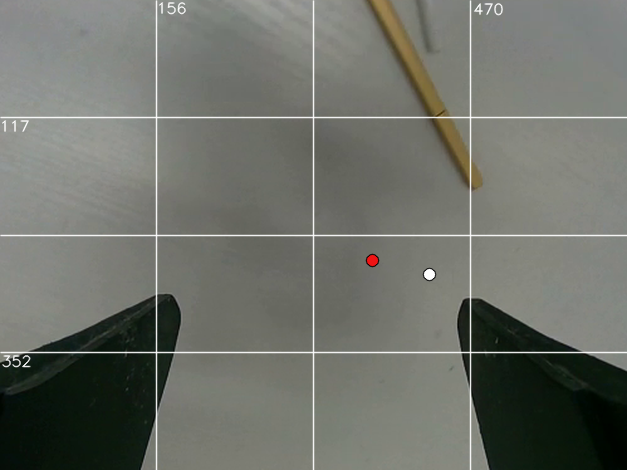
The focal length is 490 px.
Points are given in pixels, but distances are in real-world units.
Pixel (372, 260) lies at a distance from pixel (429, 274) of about 3.1 cm.
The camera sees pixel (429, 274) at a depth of 24.1 cm.
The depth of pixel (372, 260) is 23.4 cm.
